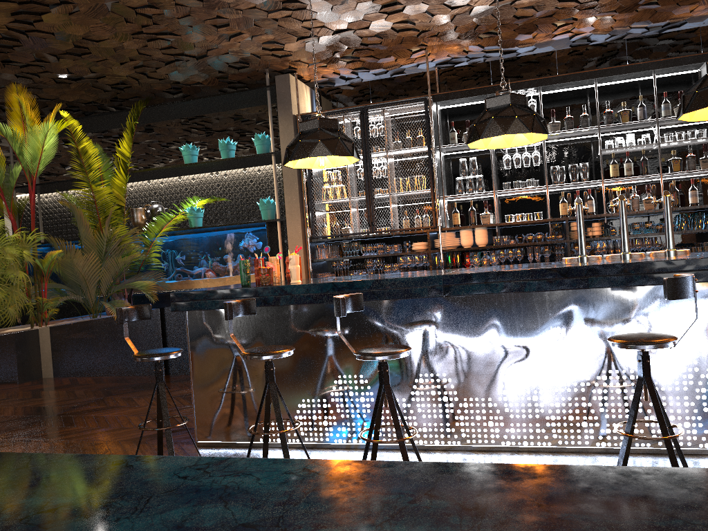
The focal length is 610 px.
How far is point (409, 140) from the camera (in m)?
7.202
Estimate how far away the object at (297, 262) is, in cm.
463.4
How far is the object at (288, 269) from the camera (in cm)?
476.8
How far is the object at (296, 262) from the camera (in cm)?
449.6
